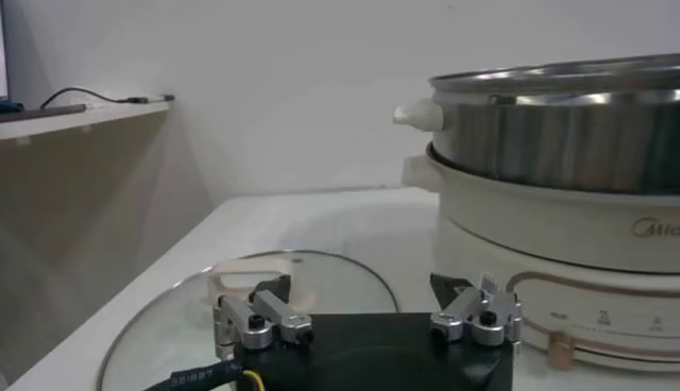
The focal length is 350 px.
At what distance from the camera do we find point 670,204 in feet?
0.687

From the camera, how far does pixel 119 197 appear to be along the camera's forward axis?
81.5cm

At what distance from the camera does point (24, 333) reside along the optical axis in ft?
3.323

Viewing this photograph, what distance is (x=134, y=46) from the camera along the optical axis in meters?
0.689

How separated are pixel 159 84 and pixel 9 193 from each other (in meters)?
0.502

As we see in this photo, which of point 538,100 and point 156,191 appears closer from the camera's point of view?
point 538,100

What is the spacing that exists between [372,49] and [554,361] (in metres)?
0.563

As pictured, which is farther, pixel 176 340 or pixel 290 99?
pixel 290 99

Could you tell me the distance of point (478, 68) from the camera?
2.088 feet

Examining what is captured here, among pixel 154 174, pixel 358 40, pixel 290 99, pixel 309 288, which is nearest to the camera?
pixel 309 288

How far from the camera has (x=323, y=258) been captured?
46.8 centimetres

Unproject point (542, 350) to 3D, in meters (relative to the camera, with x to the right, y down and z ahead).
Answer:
(0.171, 0.125, 0.293)

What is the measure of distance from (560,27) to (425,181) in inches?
18.90

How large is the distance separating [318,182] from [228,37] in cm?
32.9

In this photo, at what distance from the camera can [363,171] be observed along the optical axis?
732 mm

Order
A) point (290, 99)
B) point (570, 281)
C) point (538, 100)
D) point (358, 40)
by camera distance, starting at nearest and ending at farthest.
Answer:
point (538, 100) → point (570, 281) → point (358, 40) → point (290, 99)

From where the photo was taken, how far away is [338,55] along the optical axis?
0.656 m

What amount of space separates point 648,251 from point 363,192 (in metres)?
0.523

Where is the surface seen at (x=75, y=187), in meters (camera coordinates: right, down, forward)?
(-0.621, -0.032, 0.816)

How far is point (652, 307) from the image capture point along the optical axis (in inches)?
9.23

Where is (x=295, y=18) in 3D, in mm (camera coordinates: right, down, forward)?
(-81, -335, 641)

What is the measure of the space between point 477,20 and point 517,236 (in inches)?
19.47

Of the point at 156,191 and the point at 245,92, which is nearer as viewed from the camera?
the point at 245,92
